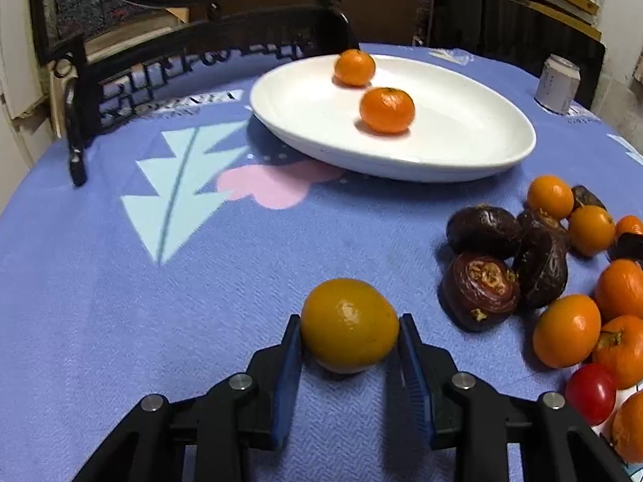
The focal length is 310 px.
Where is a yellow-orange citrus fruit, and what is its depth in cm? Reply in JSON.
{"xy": [350, 324], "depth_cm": 10.3}
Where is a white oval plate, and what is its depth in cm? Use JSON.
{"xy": [457, 139], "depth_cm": 25.4}
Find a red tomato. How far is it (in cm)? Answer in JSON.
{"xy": [590, 393], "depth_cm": 9.6}
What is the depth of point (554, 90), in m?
0.365
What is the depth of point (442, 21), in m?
2.078
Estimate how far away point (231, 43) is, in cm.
28.8
